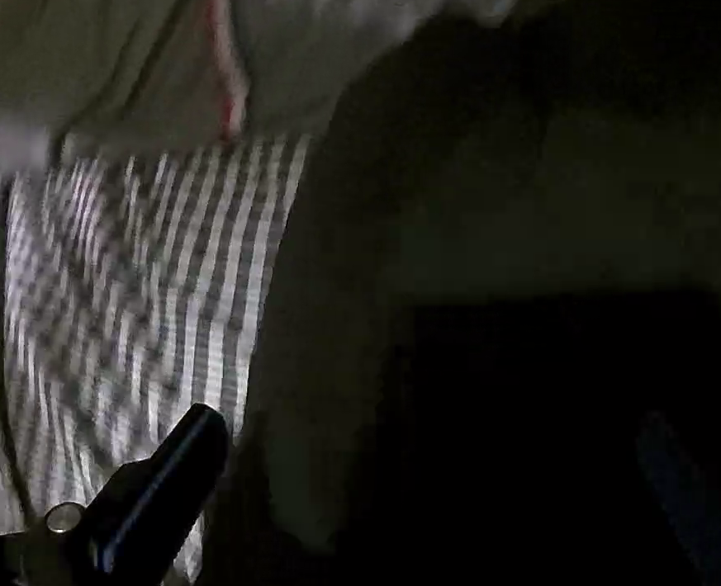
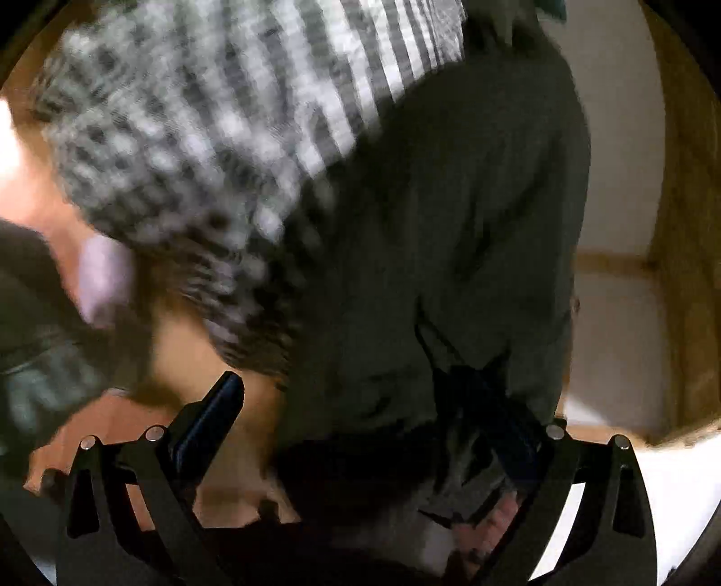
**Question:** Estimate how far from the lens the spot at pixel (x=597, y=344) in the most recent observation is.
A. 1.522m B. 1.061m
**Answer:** B

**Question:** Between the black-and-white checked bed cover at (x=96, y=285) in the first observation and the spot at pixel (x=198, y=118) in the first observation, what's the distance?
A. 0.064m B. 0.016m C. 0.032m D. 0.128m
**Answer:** D

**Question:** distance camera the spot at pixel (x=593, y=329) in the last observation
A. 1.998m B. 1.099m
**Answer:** B

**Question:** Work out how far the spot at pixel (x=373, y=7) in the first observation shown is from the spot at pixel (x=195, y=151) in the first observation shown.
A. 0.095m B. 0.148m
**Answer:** B

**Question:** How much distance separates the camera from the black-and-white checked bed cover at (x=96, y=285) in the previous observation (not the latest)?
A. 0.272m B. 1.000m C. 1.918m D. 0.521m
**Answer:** A

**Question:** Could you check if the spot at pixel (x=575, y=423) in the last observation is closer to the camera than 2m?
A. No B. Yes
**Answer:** B

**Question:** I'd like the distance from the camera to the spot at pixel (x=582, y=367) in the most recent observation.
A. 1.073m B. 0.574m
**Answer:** A

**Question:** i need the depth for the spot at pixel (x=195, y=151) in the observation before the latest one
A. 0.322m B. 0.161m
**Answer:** A

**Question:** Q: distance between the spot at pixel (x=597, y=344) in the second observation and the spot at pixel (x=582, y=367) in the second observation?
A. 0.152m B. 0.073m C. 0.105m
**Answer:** A

